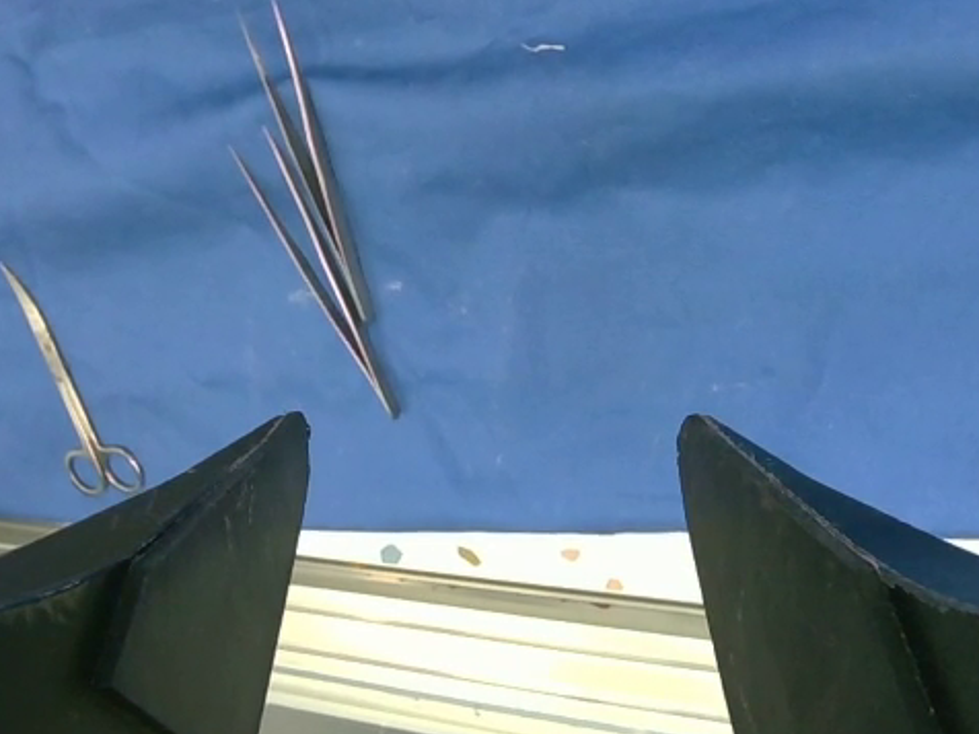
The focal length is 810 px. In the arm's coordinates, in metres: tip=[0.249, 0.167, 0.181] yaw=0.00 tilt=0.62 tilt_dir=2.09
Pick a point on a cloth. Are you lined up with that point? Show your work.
Cloth: pixel (745, 130)
Going straight down, the gripper lands at: (647, 240)
Offset right in the picture ≈ 0.031 m
Offset up in the picture ≈ 0.041 m
Picture right, in the arm's axes = (cos(yaw), sin(yaw)) = (cos(0.00), sin(0.00)) = (1.000, 0.000)
Picture up, in the arm's axes = (-sin(yaw), cos(yaw)) = (0.000, 1.000)
Move = offset right × picture right + offset up × picture up = 0.031 × (1.000, 0.000) + 0.041 × (0.000, 1.000) = (0.031, 0.041) m
New position = tip + move = (0.249, 0.167) + (0.031, 0.041) = (0.280, 0.208) m
Length of the move = √(0.031² + 0.041²) = 0.051 m
Lined up (within 0.02 m)? 0.051 ≥ 0.02, so no
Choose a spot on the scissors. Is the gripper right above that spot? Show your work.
Scissors: pixel (97, 453)
Going straight down, the gripper lands at: (647, 240)
Offset right in the picture ≈ -0.287 m
Offset up in the picture ≈ -0.140 m
Picture right, in the arm's axes = (cos(yaw), sin(yaw)) = (cos(0.00), sin(0.00)) = (1.000, 0.000)
Picture up, in the arm's axes = (-sin(yaw), cos(yaw)) = (0.000, 1.000)
Move = offset right × picture right + offset up × picture up = -0.287 × (1.000, 0.000) + (-0.140) × (0.000, 1.000) = (-0.287, -0.140) m
New position = tip + move = (0.249, 0.167) + (-0.287, -0.140) = (-0.038, 0.027) m
Length of the move = √((-0.287)² + (-0.140)²) = 0.319 m
Lined up (within 0.02 m)? 0.319 ≥ 0.02, so no
